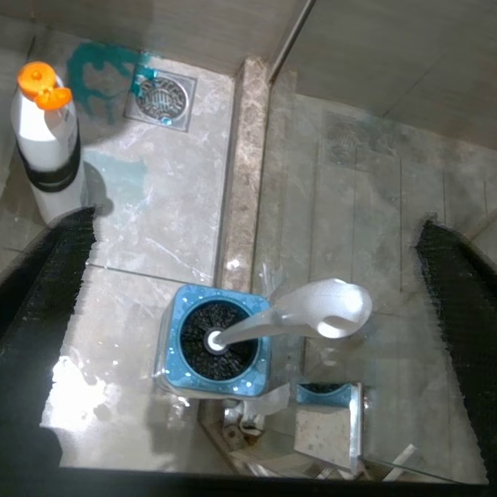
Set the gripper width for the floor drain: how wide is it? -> about 9.4cm
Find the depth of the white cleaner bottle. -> about 40.7cm
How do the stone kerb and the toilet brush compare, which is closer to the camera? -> the toilet brush
